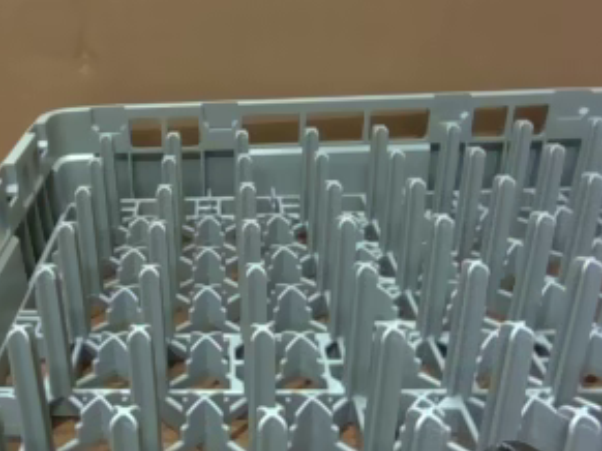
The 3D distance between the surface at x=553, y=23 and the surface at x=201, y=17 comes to 28.4 cm.
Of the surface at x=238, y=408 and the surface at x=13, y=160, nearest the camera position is the surface at x=238, y=408.
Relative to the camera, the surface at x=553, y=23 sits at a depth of 59.3 cm.
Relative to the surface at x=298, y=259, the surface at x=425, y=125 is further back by 8.2 cm.
